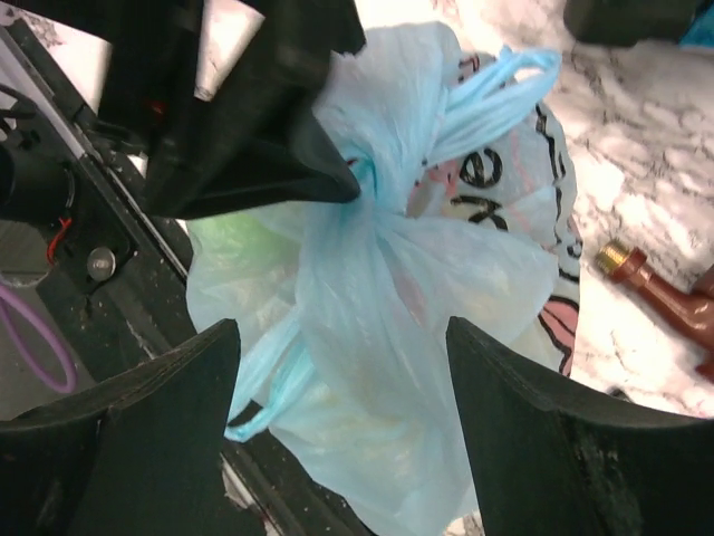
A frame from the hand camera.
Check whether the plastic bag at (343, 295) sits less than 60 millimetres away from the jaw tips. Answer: yes
